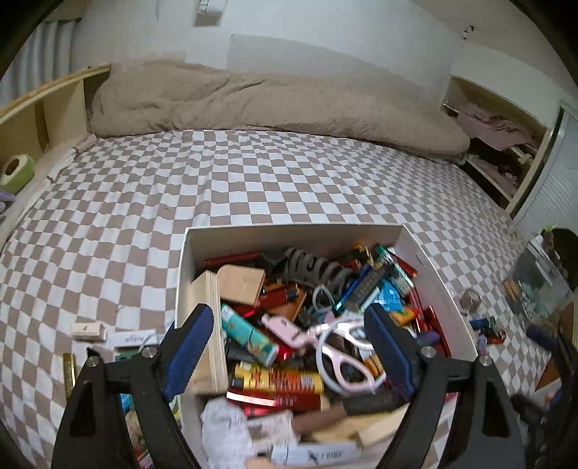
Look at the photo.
In the real scene, the spot at (x=246, y=359) and the spot at (x=297, y=246) are separated by 155 mm, point to point.
In the real scene, the spot at (x=122, y=213) and the spot at (x=119, y=182) are separated by 128 mm, point to point.
In the real scene, the spot at (x=281, y=82) and the spot at (x=269, y=174) are separated by 567 mm, point to point.
In camera coordinates, the spot at (x=246, y=359) has a depth of 180 mm.
The camera sees the spot at (x=269, y=174) at a depth of 539 mm.
